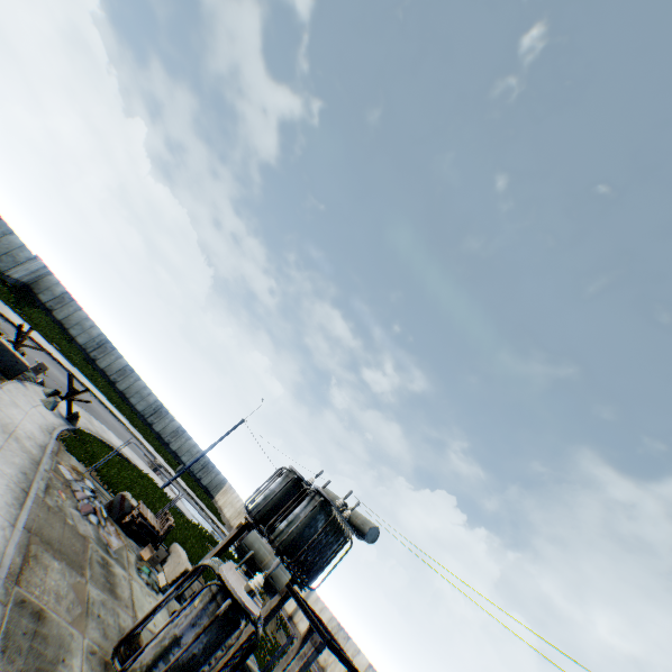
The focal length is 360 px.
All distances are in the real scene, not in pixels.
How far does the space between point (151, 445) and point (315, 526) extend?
108 feet

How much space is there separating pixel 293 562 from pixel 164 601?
637cm

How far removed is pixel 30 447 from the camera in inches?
482

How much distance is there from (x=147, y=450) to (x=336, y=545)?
28382 millimetres

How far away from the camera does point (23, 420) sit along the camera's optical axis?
13313 mm

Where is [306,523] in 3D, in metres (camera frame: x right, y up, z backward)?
(-1.19, -7.32, -13.90)

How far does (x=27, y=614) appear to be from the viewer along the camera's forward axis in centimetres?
680

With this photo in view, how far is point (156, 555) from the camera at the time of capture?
1425 cm

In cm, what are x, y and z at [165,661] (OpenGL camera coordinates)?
(-352, -671, -722)

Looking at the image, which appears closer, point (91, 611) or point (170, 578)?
point (91, 611)

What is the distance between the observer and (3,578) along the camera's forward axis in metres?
6.92

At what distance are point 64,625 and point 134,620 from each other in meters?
3.21

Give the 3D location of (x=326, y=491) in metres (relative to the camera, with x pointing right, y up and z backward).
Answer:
(-0.53, -7.99, -18.28)

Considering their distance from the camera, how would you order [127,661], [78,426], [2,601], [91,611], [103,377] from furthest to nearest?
[103,377]
[78,426]
[91,611]
[127,661]
[2,601]

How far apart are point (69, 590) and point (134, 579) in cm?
408

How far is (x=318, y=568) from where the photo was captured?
1361cm

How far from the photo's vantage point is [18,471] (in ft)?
34.0

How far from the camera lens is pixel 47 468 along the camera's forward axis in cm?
1226

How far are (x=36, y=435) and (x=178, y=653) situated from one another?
1077 cm

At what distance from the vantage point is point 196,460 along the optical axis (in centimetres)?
2733

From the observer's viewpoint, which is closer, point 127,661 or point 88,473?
point 127,661

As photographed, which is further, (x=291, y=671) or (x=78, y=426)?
(x=78, y=426)

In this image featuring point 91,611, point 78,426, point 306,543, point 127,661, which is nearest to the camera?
point 127,661
